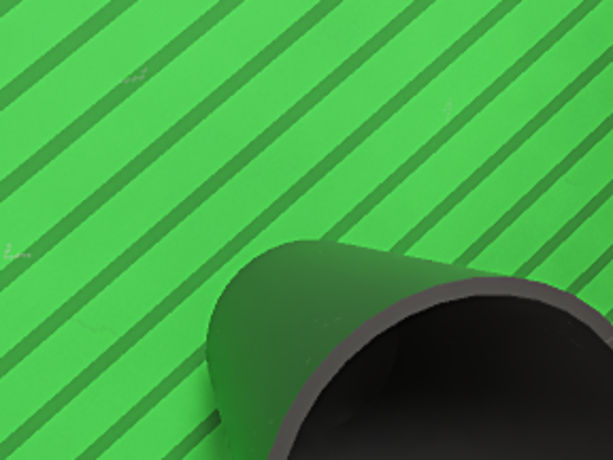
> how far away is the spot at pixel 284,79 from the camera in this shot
24.1 cm.
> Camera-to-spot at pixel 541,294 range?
16.3 cm.
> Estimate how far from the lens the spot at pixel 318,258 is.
21.3 cm.
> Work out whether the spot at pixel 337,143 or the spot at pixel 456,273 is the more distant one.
The spot at pixel 337,143.
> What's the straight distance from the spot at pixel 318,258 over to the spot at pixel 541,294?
6.2 cm.
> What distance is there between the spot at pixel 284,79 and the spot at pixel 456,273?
9.3 cm.
